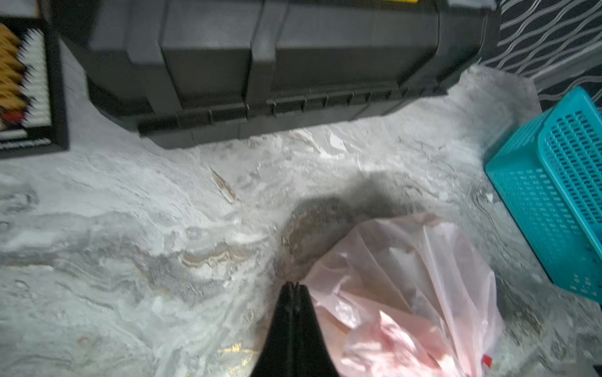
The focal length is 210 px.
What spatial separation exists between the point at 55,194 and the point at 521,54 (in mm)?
916

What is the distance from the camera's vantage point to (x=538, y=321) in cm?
40.4

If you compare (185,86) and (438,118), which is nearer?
(185,86)

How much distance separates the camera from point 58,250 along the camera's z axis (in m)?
0.213

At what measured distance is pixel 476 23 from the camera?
0.684ft

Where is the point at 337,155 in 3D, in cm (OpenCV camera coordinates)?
(6.5, -3.5, 33.7)

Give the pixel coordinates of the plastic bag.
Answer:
(407, 286)

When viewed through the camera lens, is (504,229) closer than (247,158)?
No

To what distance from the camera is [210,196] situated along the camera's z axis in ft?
0.876

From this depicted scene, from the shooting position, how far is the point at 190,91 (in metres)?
0.155

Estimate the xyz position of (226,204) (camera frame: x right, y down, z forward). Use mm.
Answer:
(-90, 31, 271)

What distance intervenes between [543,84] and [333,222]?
0.760 meters

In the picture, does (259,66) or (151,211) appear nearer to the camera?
(259,66)

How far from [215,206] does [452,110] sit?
507 mm

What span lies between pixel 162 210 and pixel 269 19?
223 millimetres

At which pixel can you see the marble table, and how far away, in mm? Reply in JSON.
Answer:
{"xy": [130, 228], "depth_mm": 235}

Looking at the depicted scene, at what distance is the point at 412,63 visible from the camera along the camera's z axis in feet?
0.705

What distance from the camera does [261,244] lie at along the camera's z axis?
27.6cm

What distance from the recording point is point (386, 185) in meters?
0.356
